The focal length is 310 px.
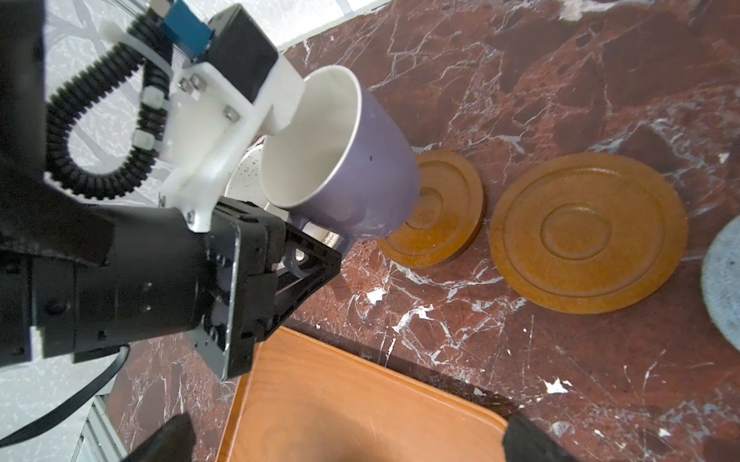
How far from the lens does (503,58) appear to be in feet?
1.053

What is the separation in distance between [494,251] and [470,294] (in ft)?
0.125

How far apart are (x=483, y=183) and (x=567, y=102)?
3.31 inches

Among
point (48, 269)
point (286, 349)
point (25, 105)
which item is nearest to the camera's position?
point (25, 105)

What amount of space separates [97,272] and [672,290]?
0.968ft

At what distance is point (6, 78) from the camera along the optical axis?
6.1 cm

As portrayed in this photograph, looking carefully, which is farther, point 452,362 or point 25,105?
point 452,362

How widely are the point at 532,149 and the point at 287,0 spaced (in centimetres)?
48.5

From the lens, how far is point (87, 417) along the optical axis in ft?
1.924

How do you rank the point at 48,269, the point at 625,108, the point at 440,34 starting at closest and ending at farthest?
the point at 48,269, the point at 625,108, the point at 440,34

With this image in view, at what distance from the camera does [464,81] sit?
33.8 centimetres

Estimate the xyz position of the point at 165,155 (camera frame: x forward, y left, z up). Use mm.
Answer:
(131, 89, 31)

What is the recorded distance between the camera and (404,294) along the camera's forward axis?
0.295 meters

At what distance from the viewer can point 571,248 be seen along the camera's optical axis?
23.2 cm

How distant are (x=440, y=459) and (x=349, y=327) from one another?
0.430 ft

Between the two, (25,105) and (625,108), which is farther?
(625,108)

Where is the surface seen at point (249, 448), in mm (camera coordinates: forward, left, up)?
(330, 136, -229)

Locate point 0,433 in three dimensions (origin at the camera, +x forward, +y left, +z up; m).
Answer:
(0.490, 0.667, -0.341)

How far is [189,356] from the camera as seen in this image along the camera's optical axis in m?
0.452

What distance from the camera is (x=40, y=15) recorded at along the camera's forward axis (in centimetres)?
6.4

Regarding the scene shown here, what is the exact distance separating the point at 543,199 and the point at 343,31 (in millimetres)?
396

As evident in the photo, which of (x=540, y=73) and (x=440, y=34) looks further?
(x=440, y=34)

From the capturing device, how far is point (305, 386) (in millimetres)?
317
